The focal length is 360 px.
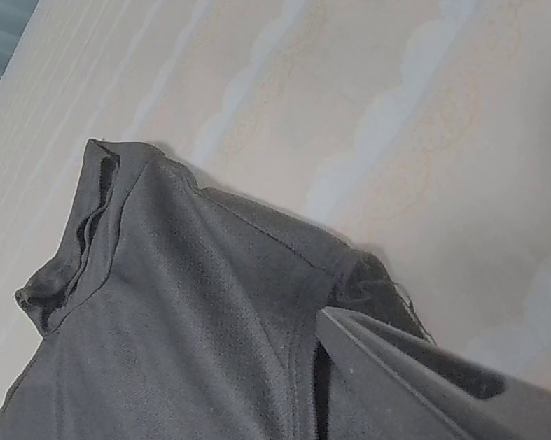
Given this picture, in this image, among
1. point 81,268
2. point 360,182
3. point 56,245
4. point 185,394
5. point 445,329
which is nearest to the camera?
point 445,329

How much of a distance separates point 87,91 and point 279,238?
0.299m

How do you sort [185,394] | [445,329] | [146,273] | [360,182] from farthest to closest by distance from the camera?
[146,273] → [185,394] → [360,182] → [445,329]

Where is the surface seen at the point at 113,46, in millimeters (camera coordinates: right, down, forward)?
(-155, -172, 308)

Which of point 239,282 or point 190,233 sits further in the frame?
point 190,233

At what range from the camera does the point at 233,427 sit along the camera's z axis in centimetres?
14.0

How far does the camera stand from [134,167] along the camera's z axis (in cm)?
20.4

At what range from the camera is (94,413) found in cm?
19.4

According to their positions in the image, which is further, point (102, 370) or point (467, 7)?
point (102, 370)

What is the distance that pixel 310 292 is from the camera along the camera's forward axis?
0.130 metres

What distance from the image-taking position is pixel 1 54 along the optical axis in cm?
106.3

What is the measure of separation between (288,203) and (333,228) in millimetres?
23

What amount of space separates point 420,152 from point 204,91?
12.7cm

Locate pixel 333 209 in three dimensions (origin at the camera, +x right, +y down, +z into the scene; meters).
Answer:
(0.022, -0.004, 0.141)

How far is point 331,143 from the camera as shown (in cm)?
14.6

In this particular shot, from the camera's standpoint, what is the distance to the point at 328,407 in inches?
4.86

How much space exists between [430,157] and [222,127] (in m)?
0.104

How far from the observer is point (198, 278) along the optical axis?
163 mm

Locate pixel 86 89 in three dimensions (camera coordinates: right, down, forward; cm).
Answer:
(-19.5, -13.6, 32.9)

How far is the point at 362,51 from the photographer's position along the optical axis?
0.142 m

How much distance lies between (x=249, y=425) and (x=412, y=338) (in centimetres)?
8.1

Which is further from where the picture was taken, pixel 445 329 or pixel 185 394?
pixel 185 394

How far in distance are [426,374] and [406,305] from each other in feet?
0.145
